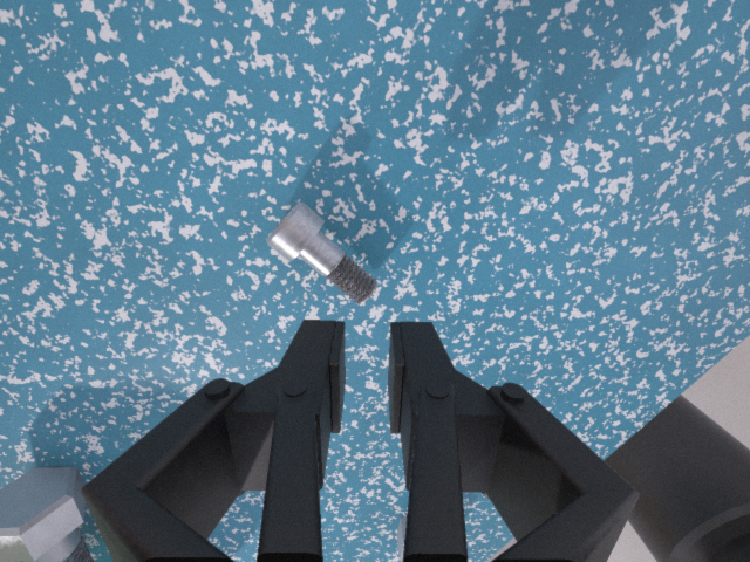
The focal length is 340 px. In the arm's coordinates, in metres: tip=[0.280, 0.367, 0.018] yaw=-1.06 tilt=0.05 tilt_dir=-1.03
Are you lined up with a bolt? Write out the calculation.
Bolt: pixel (320, 253)
Where the gripper would land: (363, 294)
Error right in the picture ≈ -0.015 m
Error up in the picture ≈ 0.022 m
Picture right, in the arm's axes = (cos(yaw), sin(yaw)) = (cos(-1.06), sin(-1.06)) = (0.489, -0.872)
Picture up, in the arm's axes = (-sin(yaw), cos(yaw)) = (0.872, 0.489)
Move = error right × picture right + error up × picture up = -0.015 × (0.489, -0.872) + 0.022 × (0.872, 0.489) = (0.012, 0.024) m
Goal = tip + move = (0.280, 0.367) + (0.012, 0.024) = (0.292, 0.391) m
Distance to move = √(0.012² + 0.024²) = 0.027 m
Lined up (within 0.02 m)? 0.027 ≥ 0.02, so no
